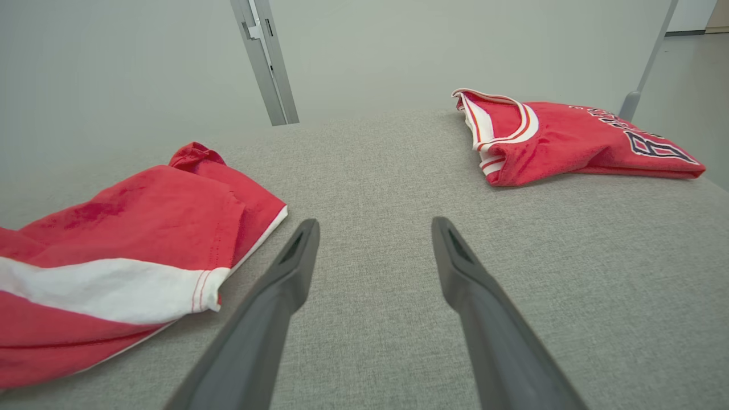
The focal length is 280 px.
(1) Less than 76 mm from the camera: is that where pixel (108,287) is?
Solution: No.
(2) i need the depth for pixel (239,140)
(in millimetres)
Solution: 411
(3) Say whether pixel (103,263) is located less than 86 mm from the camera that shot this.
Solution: No.
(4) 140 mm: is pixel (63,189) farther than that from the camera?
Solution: Yes.
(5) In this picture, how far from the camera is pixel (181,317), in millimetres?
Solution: 191
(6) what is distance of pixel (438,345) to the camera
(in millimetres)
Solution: 166
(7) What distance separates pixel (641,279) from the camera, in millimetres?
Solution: 182
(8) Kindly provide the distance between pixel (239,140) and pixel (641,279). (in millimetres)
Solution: 459
